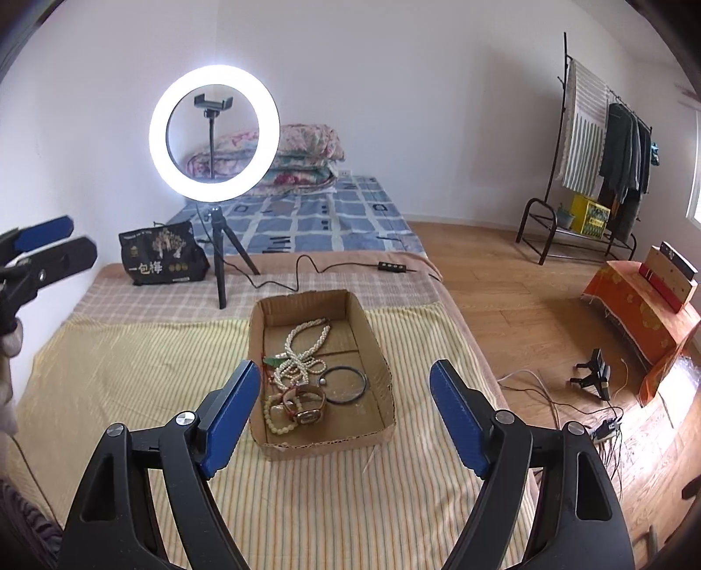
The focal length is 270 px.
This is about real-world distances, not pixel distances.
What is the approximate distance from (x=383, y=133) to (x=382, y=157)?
0.535ft

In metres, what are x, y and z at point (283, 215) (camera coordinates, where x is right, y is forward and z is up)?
(-0.230, 0.965, 0.283)

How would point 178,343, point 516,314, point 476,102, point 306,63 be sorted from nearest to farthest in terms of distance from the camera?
point 178,343 → point 516,314 → point 306,63 → point 476,102

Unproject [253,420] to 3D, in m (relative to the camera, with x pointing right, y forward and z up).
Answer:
(-0.104, 0.269, -0.146)

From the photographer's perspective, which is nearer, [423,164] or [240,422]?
[240,422]

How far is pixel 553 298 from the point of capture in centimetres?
113.4

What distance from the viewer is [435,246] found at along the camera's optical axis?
4.953ft

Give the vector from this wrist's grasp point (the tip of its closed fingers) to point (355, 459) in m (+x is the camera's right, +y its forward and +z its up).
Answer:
(0.013, 0.160, -0.171)

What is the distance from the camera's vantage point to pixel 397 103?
131.9 cm

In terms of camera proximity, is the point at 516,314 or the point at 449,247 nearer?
the point at 516,314

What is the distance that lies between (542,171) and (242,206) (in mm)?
2120

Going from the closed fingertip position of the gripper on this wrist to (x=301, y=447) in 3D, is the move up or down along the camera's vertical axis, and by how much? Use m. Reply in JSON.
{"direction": "down", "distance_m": 0.125}

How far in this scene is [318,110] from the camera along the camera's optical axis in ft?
4.364

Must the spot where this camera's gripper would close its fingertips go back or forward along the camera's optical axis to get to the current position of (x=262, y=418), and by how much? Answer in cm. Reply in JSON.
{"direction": "forward", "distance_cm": 17.8}

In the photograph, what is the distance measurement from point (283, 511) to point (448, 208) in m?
1.925

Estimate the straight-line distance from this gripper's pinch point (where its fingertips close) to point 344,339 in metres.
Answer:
0.321

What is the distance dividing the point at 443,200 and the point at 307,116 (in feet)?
3.483

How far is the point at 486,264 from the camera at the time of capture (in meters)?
1.377

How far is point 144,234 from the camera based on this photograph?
510 millimetres

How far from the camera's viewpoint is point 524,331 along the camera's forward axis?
94.0 cm

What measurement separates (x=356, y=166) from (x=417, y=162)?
39.6 centimetres

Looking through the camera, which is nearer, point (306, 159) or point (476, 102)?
point (306, 159)

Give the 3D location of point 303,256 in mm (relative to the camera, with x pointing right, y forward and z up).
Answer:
(-106, 685, 91)

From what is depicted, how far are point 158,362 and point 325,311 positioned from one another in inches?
12.70

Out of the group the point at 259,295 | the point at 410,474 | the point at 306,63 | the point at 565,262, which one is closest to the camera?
the point at 410,474

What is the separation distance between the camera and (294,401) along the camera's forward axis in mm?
341

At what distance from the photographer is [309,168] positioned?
3.668 feet
